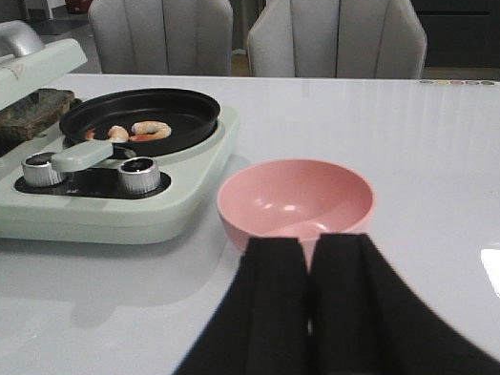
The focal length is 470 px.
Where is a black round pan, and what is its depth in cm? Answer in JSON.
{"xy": [189, 111], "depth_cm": 56.8}
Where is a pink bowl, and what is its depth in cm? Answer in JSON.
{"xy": [302, 198], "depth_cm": 43.2}
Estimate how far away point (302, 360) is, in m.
0.07
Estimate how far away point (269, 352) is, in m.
0.07
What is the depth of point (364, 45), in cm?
130.0
